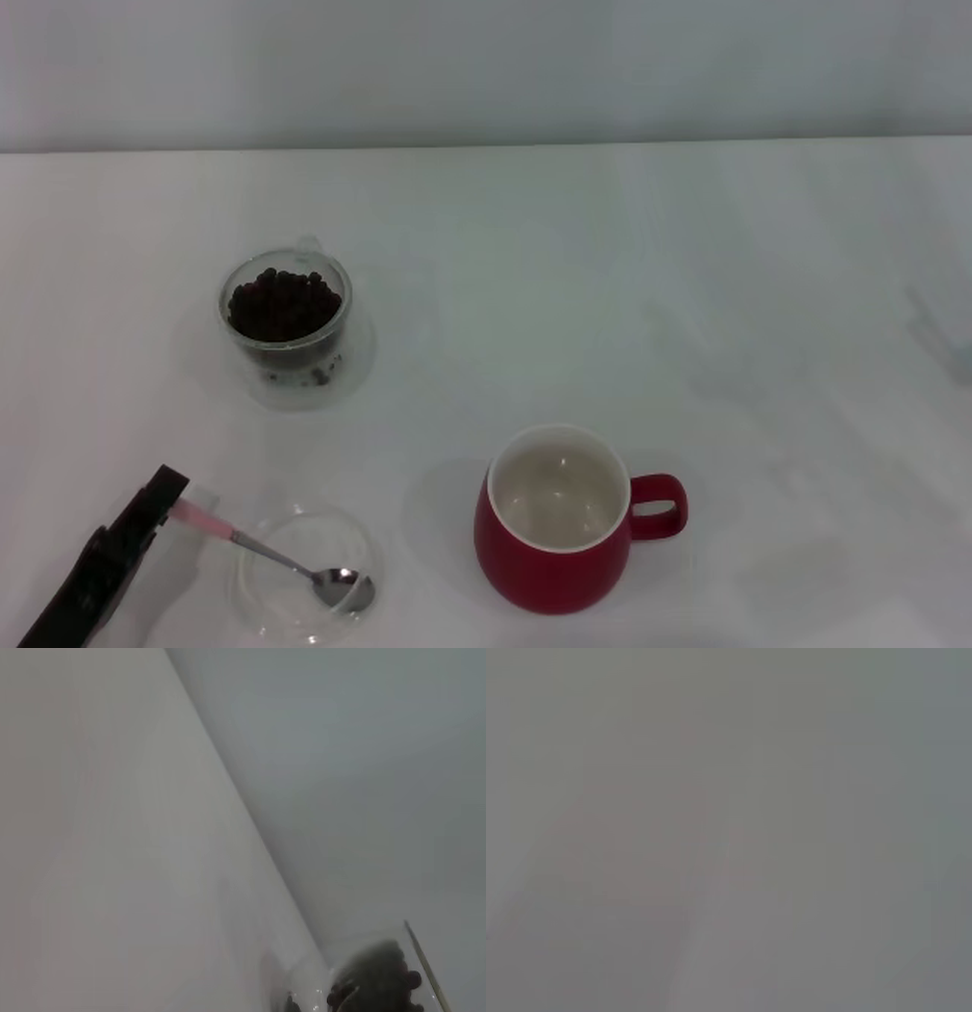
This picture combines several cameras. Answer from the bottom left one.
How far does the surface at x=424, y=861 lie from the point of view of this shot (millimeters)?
around 549 mm
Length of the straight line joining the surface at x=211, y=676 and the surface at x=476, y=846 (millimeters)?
around 265 mm
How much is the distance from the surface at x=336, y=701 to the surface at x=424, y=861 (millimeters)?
around 162 mm
